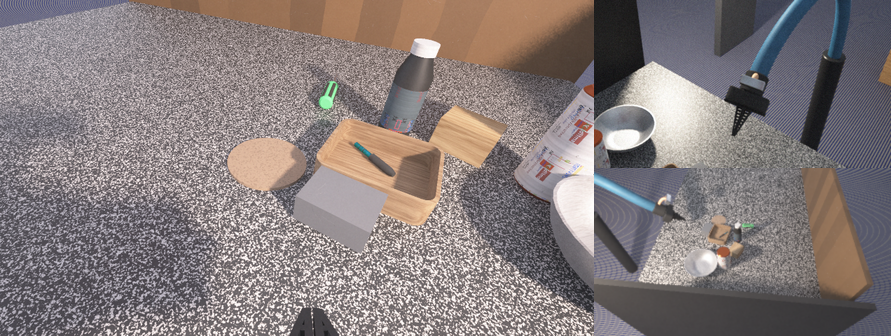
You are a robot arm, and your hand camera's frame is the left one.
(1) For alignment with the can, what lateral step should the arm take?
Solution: 0.267 m right.
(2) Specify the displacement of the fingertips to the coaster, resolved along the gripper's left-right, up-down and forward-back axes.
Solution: 0.044 m left; 0.062 m up; 0.187 m forward.
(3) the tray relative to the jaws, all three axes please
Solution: 0.122 m right; 0.073 m up; 0.226 m forward.
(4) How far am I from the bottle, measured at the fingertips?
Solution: 0.295 m.
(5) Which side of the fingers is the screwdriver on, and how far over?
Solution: 0.038 m right.
